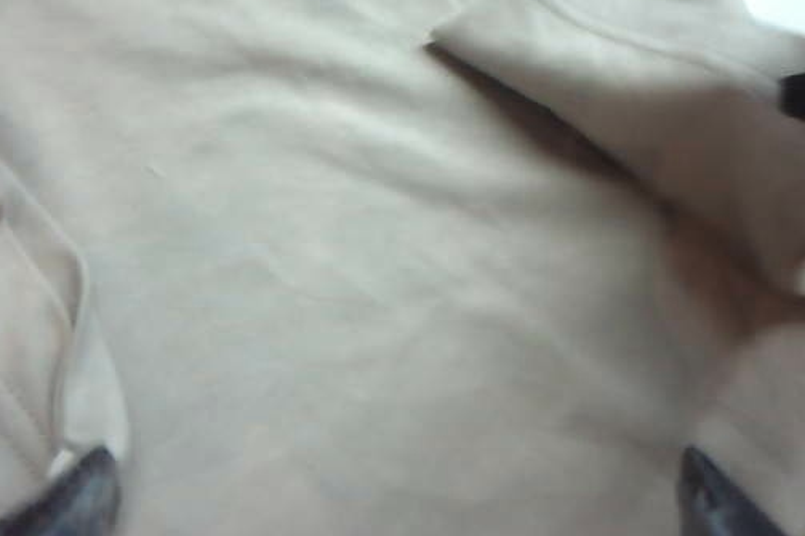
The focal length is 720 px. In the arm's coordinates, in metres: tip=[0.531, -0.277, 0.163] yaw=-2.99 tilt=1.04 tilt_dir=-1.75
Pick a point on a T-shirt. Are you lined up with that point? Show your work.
T-shirt: pixel (338, 245)
Going straight down, the gripper lands at: (204, 493)
Offset right in the image ≈ 0.026 m
Offset up in the image ≈ 0.069 m
Image right, in the arm's axes = (cos(yaw), sin(yaw)) = (cos(-2.99), sin(-2.99)) = (-0.989, -0.151)
Image up, in the arm's axes = (-sin(yaw), cos(yaw)) = (0.151, -0.989)
Move = offset right * image right + offset up * image up = 0.026 * (-0.989, -0.151) + 0.069 * (0.151, -0.989) = (-0.015, -0.072) m
New position = tip + move = (0.531, -0.277) + (-0.015, -0.072) = (0.516, -0.349) m
Distance to move = sqrt((-0.015)^2 + (-0.072)^2) = 0.074 m
Lined up (within 0.02 m)? 0.074 >= 0.02, so no
